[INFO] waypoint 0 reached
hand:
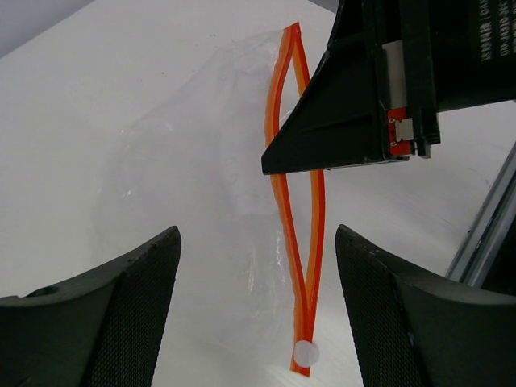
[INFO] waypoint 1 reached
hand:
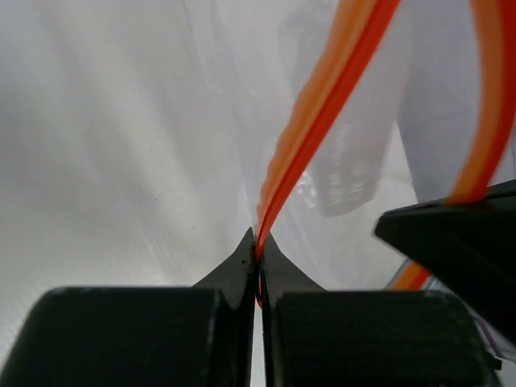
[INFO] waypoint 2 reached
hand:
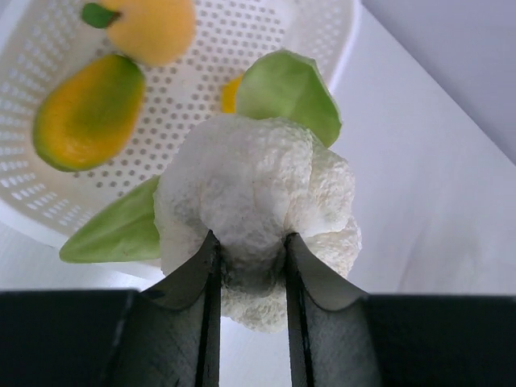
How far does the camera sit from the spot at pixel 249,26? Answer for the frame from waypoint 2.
0.360 meters
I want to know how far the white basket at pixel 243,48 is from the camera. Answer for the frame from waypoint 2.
0.359 meters
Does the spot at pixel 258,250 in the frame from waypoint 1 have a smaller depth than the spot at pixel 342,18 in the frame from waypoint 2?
yes
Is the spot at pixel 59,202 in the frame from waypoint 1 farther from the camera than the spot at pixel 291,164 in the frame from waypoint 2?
yes
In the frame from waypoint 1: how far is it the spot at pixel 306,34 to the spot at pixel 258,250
0.347 meters
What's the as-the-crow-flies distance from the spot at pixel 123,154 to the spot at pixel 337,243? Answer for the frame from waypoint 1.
0.284 meters
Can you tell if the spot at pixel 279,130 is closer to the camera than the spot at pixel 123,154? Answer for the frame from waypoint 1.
no
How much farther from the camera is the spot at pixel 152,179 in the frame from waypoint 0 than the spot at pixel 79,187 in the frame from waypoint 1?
0.176 meters
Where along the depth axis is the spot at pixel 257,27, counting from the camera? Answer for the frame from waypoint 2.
0.363 meters
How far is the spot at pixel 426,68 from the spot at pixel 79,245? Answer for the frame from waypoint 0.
0.380 meters
